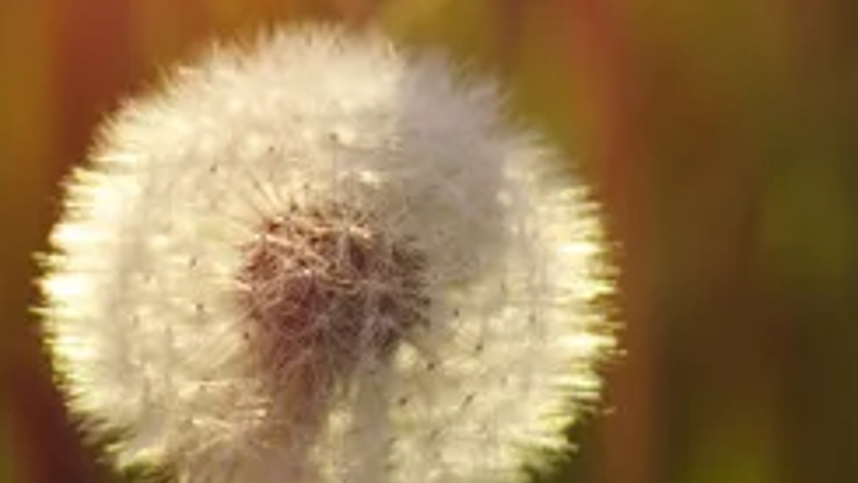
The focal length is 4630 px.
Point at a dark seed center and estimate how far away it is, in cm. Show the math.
Position in the image: (327, 302)
Edge pixels: (260, 369), (390, 239)
Apparent size = sqrt((390 - 260)**2 + (369 - 239)**2) = 184 px
True size ~ 1.3 cm
Distance from the camera = focal length * true size / apparent size = 4630 * 1.3 / 184 = 32.7 cm
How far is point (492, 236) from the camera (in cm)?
31.8
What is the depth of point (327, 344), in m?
0.319
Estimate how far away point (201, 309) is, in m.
0.322
